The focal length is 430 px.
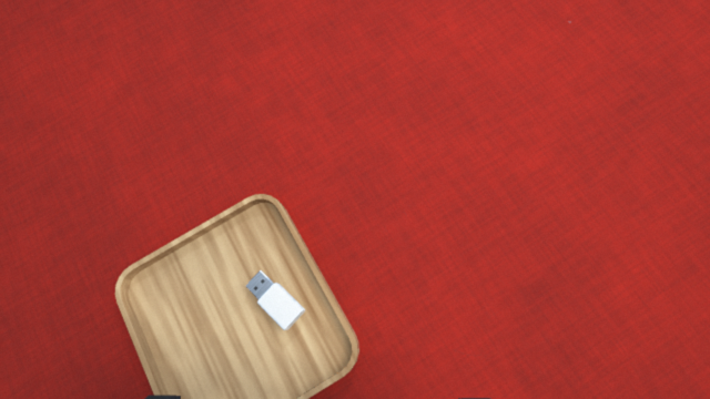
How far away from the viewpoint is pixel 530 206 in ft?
0.828

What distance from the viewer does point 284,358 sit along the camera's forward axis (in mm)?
239

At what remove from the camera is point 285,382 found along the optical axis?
0.772ft

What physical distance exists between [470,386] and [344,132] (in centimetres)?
16.3

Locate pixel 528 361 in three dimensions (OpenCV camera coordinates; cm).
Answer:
(9.2, 8.6, 23.1)

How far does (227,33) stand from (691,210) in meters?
0.308

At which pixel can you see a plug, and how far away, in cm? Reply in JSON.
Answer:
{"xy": [275, 300], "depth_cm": 23.7}

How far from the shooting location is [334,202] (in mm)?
263

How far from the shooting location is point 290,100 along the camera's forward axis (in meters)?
0.284

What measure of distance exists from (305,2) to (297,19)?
1.4cm

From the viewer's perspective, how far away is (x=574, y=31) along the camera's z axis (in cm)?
28.0

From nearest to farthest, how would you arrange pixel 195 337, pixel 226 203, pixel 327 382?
pixel 327 382 → pixel 195 337 → pixel 226 203

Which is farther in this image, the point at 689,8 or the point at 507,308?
the point at 689,8

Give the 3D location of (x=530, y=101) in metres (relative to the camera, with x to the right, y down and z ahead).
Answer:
(0.109, -0.061, 0.270)

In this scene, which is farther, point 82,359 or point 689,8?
point 689,8

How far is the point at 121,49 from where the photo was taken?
306 millimetres

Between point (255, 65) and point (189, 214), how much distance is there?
0.355 feet

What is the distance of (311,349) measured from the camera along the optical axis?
0.783ft

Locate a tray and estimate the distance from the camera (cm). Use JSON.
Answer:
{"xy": [224, 323], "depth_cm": 24.7}
